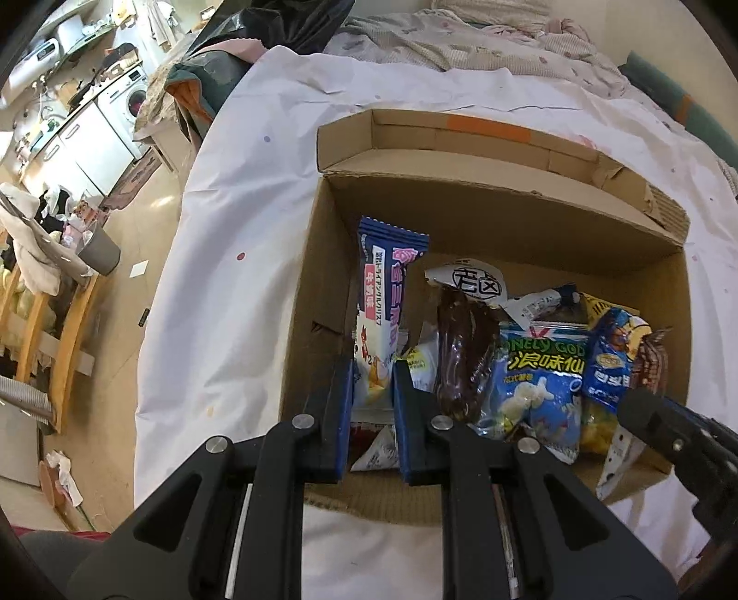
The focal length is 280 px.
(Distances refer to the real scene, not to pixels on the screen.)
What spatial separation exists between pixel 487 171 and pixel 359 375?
0.498 ft

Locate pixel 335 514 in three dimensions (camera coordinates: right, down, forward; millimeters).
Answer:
(-29, 178, 180)

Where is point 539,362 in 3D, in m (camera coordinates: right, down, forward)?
(0.114, 0.045, 0.164)

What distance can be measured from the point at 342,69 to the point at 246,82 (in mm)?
204

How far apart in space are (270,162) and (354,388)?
1.051 ft

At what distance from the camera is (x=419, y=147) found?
28.4 cm

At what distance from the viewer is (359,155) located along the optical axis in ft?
0.715

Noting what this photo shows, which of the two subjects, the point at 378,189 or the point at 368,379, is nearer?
the point at 368,379

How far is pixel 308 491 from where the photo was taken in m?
0.122

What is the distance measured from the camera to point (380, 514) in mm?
113

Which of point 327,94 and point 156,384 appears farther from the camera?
point 327,94

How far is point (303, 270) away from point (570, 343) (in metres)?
0.193

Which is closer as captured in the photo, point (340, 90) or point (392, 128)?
point (392, 128)

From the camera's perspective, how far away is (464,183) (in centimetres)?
14.0

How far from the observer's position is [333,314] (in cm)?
20.0

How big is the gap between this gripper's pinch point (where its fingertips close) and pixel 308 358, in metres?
0.043

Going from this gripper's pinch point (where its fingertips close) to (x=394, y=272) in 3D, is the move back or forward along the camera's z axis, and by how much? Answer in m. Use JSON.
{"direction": "back", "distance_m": 0.023}

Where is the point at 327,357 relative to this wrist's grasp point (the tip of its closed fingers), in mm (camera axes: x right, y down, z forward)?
(-29, 8, 60)

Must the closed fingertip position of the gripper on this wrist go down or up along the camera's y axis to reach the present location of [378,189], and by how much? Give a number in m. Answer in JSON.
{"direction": "up", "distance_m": 0.097}

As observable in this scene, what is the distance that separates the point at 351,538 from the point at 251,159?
0.417 metres

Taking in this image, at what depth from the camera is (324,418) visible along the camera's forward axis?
0.080 metres

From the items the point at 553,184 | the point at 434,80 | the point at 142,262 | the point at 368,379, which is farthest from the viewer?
the point at 142,262

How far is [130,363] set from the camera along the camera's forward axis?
815mm

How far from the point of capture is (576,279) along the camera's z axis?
0.716 feet

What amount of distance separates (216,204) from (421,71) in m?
0.574

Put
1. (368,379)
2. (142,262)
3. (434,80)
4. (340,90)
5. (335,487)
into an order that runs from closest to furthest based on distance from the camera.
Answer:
(368,379), (335,487), (340,90), (434,80), (142,262)

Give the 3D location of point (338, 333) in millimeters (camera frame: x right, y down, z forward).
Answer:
(-25, 28, 213)
